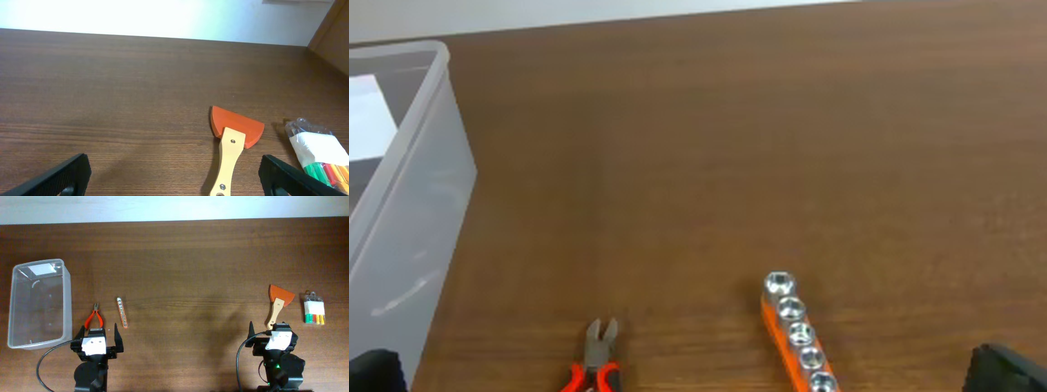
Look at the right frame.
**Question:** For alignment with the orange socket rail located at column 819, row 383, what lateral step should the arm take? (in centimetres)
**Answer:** 6 cm right or so.

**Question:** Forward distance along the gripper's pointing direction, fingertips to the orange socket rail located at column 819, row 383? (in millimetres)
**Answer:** Around 113 mm to go.

